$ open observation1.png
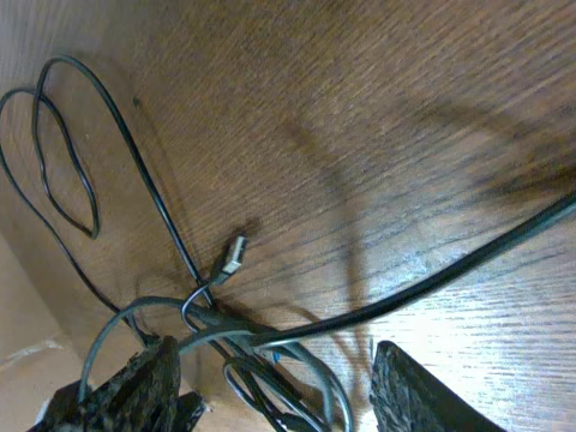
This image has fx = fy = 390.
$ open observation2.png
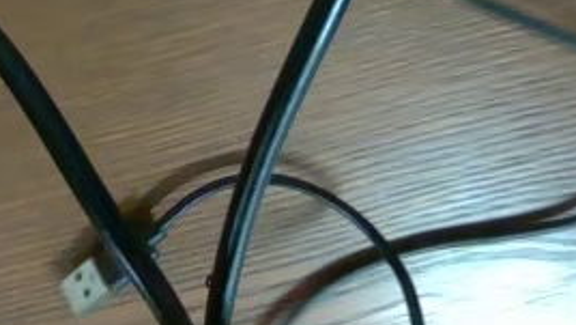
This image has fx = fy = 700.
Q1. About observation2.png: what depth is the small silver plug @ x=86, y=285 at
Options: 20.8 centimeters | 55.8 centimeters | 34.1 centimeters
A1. 20.8 centimeters

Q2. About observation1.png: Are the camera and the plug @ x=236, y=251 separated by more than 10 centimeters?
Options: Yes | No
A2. Yes

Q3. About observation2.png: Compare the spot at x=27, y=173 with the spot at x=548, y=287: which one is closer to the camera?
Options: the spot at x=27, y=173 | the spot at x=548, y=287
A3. the spot at x=27, y=173

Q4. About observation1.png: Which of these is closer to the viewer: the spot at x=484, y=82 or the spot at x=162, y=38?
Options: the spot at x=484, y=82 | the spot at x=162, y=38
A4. the spot at x=484, y=82

